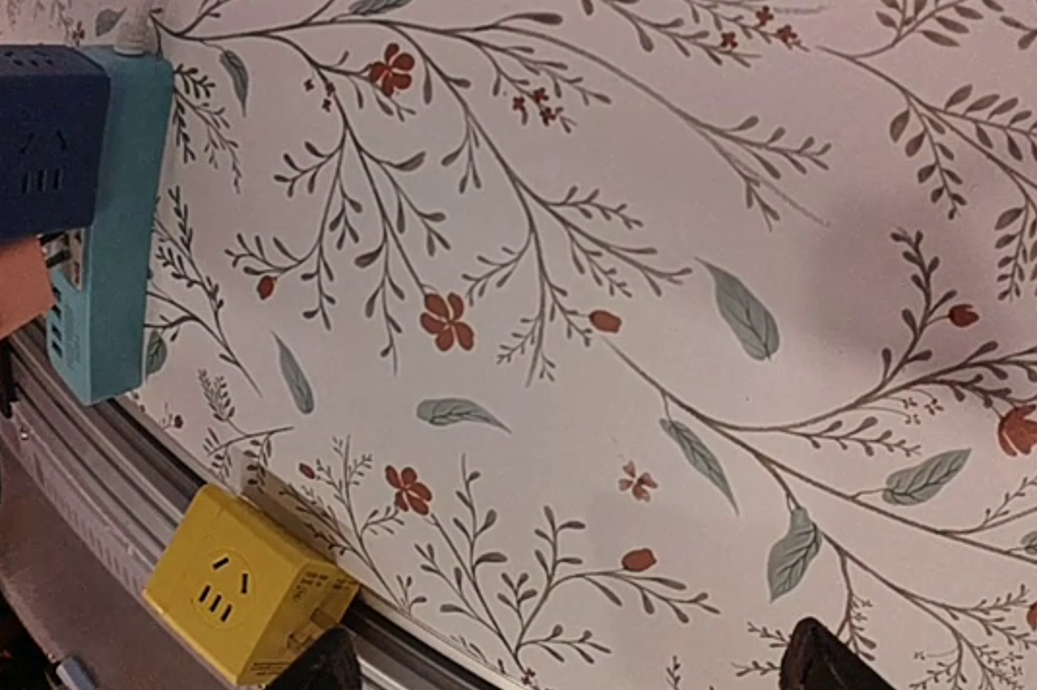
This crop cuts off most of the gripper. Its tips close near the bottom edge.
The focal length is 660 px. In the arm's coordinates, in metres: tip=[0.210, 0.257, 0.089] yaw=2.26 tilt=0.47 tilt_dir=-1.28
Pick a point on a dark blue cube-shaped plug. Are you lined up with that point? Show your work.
Dark blue cube-shaped plug: at (24, 111)
Where the gripper would land: (703, 454)
Gap right in the image ~ -0.190 m
Gap up in the image ~ 0.104 m
Image right, in the arm's axes = (cos(yaw), sin(yaw)) = (cos(2.26), sin(2.26)) = (-0.636, 0.772)
Image up, in the arm's axes = (-sin(yaw), cos(yaw)) = (-0.772, -0.636)
Move = gap right * image right + gap up * image up = -0.190 * (-0.636, 0.772) + 0.104 * (-0.772, -0.636) = (0.041, -0.213) m
Target = tip + move = (0.210, 0.257) + (0.041, -0.213) = (0.251, 0.044) m
Length of the move = sqrt(0.041**2 + (-0.213)**2) = 0.217 m
Lined up (within 0.02 m)? 0.217 >= 0.02, so no
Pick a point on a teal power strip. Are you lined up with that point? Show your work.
Teal power strip: at (97, 316)
Where the gripper would land: (703, 454)
Gap right in the image ~ -0.247 m
Gap up in the image ~ 0.021 m
Image right, in the arm's axes = (cos(yaw), sin(yaw)) = (cos(2.26), sin(2.26)) = (-0.636, 0.772)
Image up, in the arm's axes = (-sin(yaw), cos(yaw)) = (-0.772, -0.636)
Move = gap right * image right + gap up * image up = -0.247 * (-0.636, 0.772) + 0.021 * (-0.772, -0.636) = (0.141, -0.204) m
Target = tip + move = (0.210, 0.257) + (0.141, -0.204) = (0.351, 0.053) m
Length of the move = sqrt(0.141**2 + (-0.204)**2) = 0.248 m
Lined up (within 0.02 m)? 0.248 >= 0.02, so no
